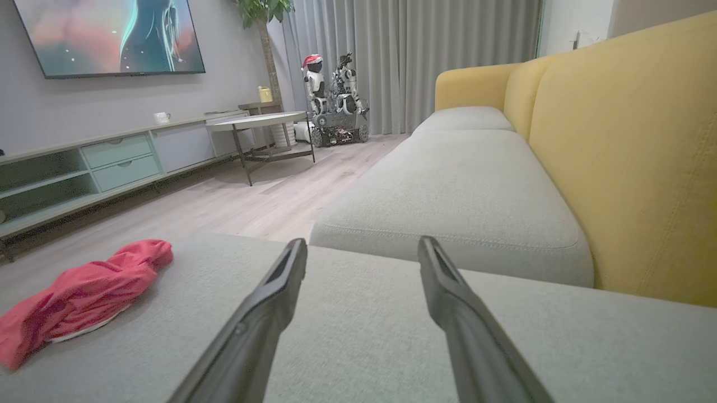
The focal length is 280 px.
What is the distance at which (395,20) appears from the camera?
3095mm

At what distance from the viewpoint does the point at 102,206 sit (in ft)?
6.599

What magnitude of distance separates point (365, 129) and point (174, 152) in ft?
6.612

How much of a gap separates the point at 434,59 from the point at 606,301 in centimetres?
350.4

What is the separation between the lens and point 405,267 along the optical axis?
38.0cm

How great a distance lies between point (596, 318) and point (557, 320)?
0.131 feet

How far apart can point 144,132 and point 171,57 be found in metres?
0.802

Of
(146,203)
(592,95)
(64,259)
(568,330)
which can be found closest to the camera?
(568,330)

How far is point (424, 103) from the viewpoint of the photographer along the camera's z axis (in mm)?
3360

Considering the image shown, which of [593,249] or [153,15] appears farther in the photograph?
[153,15]

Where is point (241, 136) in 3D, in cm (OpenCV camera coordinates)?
(-116.2, -87.2, 272.5)

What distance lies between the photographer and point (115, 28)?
180.3 cm

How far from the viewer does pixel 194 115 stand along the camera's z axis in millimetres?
2519

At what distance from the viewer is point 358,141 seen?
3297 millimetres

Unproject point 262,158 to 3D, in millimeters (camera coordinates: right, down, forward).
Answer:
(-844, -576, 2424)

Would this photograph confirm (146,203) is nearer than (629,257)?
No

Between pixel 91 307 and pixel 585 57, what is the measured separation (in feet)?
3.753

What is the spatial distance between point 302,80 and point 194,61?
1.562 metres

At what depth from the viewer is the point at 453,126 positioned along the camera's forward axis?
5.032ft

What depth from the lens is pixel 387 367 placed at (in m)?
0.232

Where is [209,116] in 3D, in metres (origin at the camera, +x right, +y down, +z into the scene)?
(-1.303, -0.936, 2.379)

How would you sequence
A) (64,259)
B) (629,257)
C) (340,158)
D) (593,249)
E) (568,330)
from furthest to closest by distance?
(340,158), (64,259), (593,249), (629,257), (568,330)

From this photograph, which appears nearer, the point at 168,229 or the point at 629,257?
the point at 629,257
